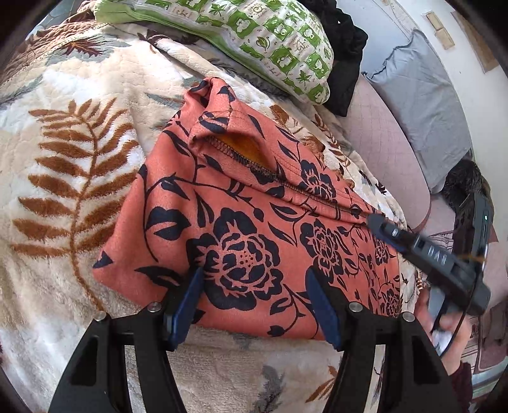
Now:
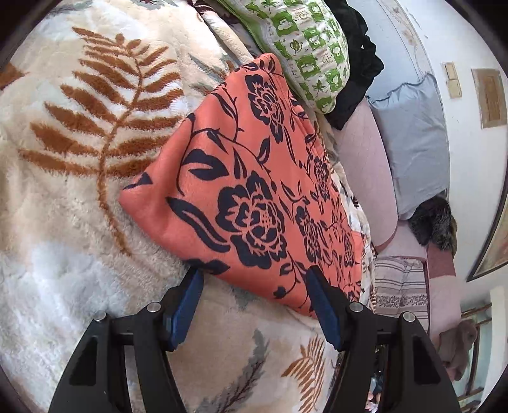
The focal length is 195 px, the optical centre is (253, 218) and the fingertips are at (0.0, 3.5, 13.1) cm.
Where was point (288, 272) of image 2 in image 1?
[284, 308]
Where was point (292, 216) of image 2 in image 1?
[294, 238]
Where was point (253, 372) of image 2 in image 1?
[267, 405]
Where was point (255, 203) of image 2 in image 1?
[226, 247]
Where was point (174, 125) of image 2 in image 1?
[132, 182]
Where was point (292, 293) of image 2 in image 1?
[295, 328]
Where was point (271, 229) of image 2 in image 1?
[255, 267]
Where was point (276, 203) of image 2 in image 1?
[264, 233]
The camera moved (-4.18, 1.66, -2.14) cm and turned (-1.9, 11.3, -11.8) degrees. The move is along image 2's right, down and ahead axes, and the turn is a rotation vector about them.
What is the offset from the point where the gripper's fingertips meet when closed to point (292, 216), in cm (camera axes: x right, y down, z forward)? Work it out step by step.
Match in image 1: (294, 238)
Lens distortion: small
Without the rotation = (294, 238) rotated by (1.9, -11.3, 11.8) degrees = (251, 235)
Parallax in x = 251 - 292 = -41 px
Pixels from centre = 251 - 253 = -2 px
Depth = (focal length · move right - pixels from centre · move ahead) / parallax = (195 · (-4.18) - (-2) · (-2.14)) / (-41) = (-815.1 - 4.28) / (-41) = -819.38 / (-41) = 20.0 cm
Right of the camera = (x - centre x) · depth / focal length = (292 - 253) · 20.0 / 195 = 4.0 cm
Down from the camera = (y - centre y) · depth / focal length = (216 - 218) · 20.0 / 195 = -0.2 cm
From the fingertips = (right, down, depth) - fingertips = (4.0, -0.2, 20.0) - (0.0, 3.5, 13.1) = (4.0, -3.7, 6.9) cm
If I closed now, would that point be between the fingertips? no
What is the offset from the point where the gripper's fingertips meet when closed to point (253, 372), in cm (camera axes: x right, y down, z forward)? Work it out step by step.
Match in image 1: (267, 405)
Lens distortion: too large to triangulate
Depth by eye ≈ 13.1 cm
Right of the camera ≈ 0.0 cm
Down from the camera ≈ 13.4 cm
From the fingertips = (right, down, depth) - fingertips = (0.0, 13.4, 13.1) - (0.0, 3.5, 13.1) = (0.0, 9.9, 0.0) cm
If I closed now, would that point be between the fingertips? no
